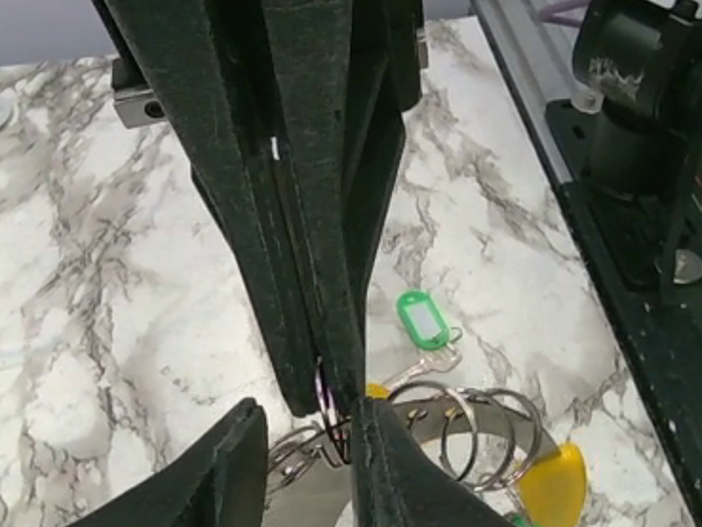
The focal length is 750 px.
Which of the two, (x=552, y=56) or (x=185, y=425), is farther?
(x=552, y=56)

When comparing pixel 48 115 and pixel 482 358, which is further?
pixel 48 115

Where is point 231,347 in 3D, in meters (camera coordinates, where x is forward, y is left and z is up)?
(0.458, 0.074, -0.052)

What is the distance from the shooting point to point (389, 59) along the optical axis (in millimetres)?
171

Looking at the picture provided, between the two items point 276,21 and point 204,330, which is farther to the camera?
point 204,330

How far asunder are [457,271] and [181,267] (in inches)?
7.31

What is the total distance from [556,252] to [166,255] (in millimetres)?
265

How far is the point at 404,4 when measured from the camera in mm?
167

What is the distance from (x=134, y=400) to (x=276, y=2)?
0.352 metres

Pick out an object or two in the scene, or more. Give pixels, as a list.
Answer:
- keyring (486, 427)

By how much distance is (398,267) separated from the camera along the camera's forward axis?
1.638ft

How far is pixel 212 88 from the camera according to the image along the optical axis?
0.130m

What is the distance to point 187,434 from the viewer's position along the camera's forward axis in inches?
16.38

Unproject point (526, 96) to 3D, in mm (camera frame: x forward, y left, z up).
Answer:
(619, -142, 135)

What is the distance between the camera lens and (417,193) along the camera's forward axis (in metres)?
0.549

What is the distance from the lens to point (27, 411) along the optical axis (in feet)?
1.414

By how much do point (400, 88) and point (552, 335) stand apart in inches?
12.08

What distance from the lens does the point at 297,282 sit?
0.141 m
